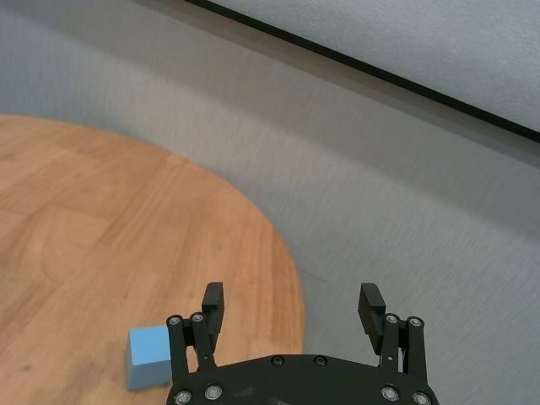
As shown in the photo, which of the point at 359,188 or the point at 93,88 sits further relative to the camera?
the point at 93,88

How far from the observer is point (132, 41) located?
538mm

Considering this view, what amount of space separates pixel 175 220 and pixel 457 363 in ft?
1.886

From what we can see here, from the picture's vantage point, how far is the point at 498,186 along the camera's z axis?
0.477m

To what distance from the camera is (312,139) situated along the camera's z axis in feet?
1.719

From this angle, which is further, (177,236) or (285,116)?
(285,116)

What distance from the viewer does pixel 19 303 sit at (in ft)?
0.871

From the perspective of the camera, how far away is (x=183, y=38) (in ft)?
1.690

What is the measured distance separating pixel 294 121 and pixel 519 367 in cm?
58.3

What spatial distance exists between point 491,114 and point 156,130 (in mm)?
517

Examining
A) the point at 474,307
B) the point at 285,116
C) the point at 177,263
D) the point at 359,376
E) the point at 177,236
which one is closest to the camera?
the point at 359,376

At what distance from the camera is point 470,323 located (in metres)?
0.574

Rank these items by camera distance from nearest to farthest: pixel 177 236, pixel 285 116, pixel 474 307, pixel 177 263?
pixel 177 263, pixel 177 236, pixel 285 116, pixel 474 307

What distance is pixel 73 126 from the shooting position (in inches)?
21.85

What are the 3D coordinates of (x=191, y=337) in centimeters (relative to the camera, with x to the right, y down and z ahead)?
(-3.3, 5.6, 13.9)

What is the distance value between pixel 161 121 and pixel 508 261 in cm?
61.3

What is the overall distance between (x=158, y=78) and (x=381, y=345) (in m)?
0.549

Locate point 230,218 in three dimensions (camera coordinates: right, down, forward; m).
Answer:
(-0.056, 0.021, 0.475)

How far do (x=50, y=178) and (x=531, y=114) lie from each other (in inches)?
24.02

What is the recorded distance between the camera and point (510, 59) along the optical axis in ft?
1.301

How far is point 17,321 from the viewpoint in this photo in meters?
0.252

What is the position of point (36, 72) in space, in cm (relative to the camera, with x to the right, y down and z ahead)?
(-43.0, -24.3, 60.8)

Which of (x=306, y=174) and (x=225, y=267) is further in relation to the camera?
(x=306, y=174)
